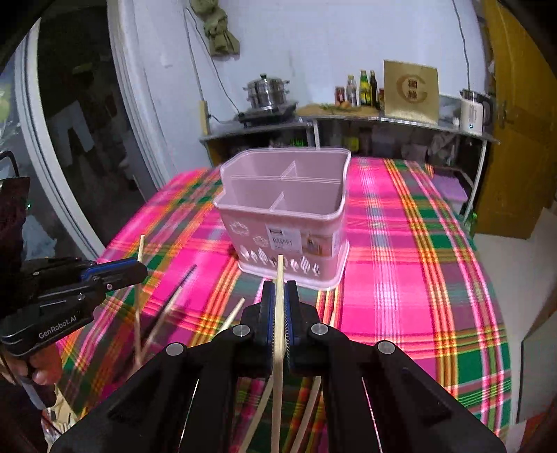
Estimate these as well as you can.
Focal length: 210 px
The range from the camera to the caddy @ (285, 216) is 20.4 cm.
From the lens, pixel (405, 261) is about 25.6 cm away.
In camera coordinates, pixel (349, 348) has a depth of 6.2 cm.
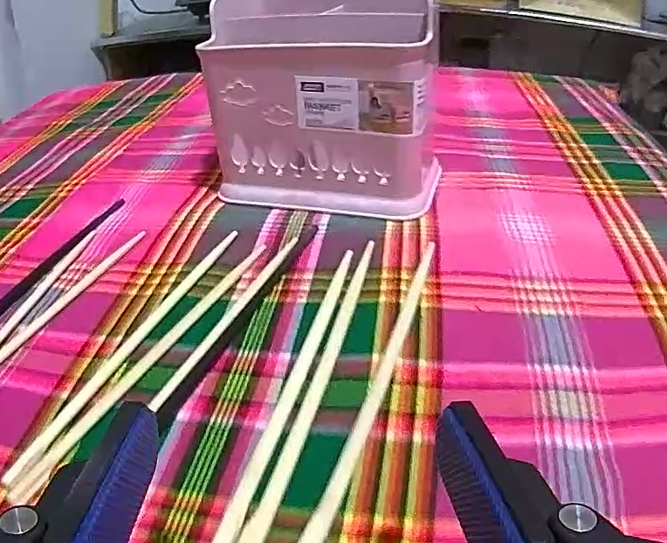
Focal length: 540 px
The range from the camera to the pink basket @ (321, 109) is 31.2 cm.
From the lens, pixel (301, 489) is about 18.2 cm away.
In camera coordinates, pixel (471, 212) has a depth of 33.4 cm.
